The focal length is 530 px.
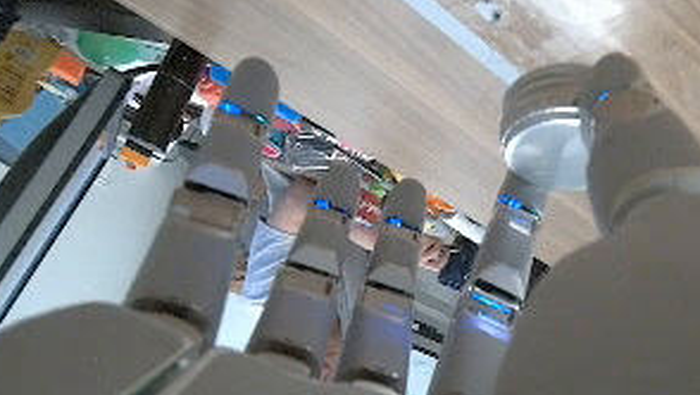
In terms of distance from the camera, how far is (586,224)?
1.601ft

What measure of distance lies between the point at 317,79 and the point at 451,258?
74.0 cm

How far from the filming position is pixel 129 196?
2.224m

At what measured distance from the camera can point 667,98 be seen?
0.279 metres

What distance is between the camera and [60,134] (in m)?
0.635

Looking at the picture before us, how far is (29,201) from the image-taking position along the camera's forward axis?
0.609 m

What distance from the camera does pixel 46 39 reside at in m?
1.140

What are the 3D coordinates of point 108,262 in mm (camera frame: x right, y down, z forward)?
(-848, 239, 2168)

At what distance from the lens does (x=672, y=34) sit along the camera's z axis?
23.8 cm

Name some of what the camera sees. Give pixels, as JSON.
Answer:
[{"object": "small silvery bottle cap", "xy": [546, 115]}]

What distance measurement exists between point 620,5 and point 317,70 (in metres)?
0.256

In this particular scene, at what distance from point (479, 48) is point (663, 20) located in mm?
111

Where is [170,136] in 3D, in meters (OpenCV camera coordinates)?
(-0.167, -0.051, 0.582)

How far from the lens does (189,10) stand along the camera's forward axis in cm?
46.1

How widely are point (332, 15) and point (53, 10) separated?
0.405m
